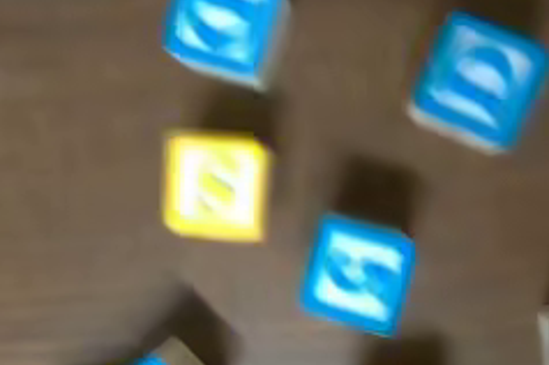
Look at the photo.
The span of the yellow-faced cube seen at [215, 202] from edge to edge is 3.2 cm.
